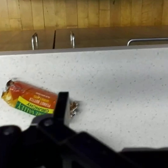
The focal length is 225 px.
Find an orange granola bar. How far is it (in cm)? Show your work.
Position in the image: (31, 97)
Endpoints: (24, 111), (33, 86)
Apparent span = sqrt((33 - 24)**2 + (111 - 86)**2) = 27 px
Actual span ~ 4.2 cm
Depth = focal length * actual span / apparent span = 225 * 4.2 / 27 = 35.0 cm
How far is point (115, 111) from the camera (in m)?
0.406
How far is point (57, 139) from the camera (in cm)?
9.9
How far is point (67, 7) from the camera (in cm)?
117.6
